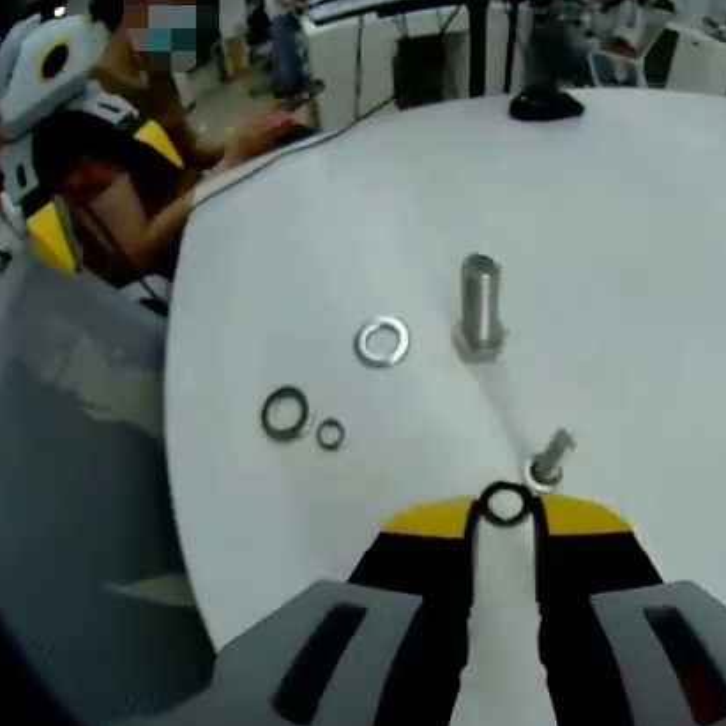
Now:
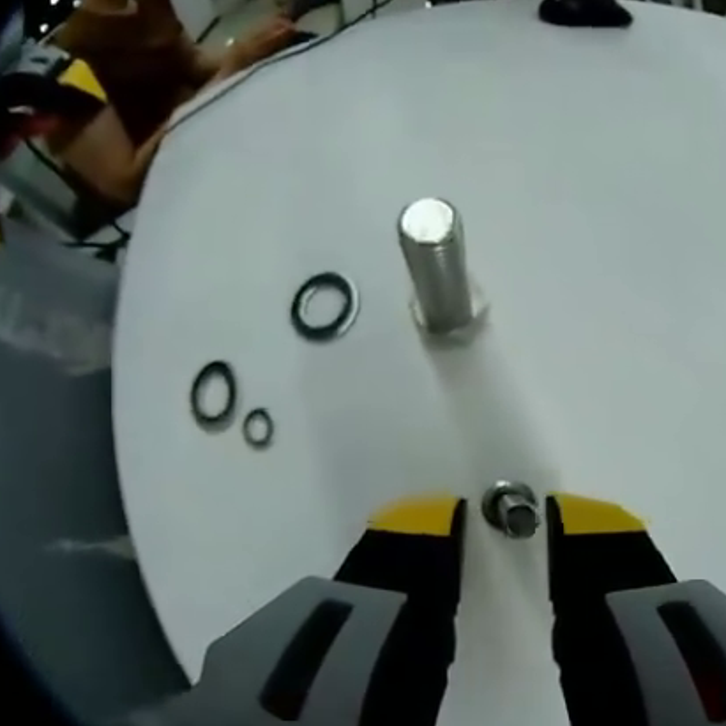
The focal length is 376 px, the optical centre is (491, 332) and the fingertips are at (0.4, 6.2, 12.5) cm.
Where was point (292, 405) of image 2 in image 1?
[359, 417]
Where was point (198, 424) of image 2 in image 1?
[268, 438]
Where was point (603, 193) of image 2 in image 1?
[579, 252]
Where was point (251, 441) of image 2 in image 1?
[324, 445]
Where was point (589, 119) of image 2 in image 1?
[563, 198]
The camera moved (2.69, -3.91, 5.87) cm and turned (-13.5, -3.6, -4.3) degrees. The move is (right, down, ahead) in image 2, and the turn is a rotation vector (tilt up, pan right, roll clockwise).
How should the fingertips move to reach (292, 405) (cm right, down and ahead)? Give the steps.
Same point in image 1: (359, 417)
Lens distortion: too large to triangulate
Depth ≈ 14.9 cm
Right of the camera ≈ -8.9 cm
Down from the camera ≈ 3.2 cm
Offset = (right, down, depth) - fingertips = (-8.9, 3.2, 14.9) - (0.4, 6.2, 12.5) = (-9.3, -3.0, 2.4) cm
Is that point where the fingertips would close? no
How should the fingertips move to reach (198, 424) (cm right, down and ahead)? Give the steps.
Same point in image 1: (268, 438)
Lens distortion: too large to triangulate
Depth ≈ 14.3 cm
Right of the camera ≈ -14.8 cm
Down from the camera ≈ 4.7 cm
Offset = (right, down, depth) - fingertips = (-14.8, 4.7, 14.3) - (0.4, 6.2, 12.5) = (-15.2, -1.5, 1.8) cm
Is that point where the fingertips would close? no
